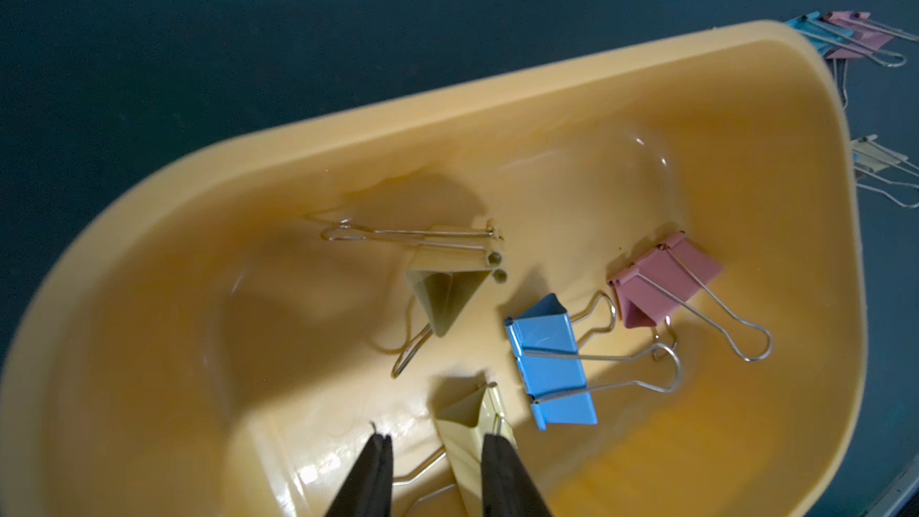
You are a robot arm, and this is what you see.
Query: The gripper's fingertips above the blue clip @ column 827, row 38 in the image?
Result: No.
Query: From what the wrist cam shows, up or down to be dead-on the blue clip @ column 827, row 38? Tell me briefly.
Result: Go up to aim at the blue clip @ column 827, row 38.
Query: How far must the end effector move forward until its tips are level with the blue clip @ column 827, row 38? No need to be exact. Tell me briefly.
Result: That'd be 189 mm.
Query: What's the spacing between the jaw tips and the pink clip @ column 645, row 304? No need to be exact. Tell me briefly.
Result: Estimated at 124 mm.
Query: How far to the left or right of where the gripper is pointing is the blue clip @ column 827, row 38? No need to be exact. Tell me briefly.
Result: Roughly 241 mm right for the blue clip @ column 827, row 38.
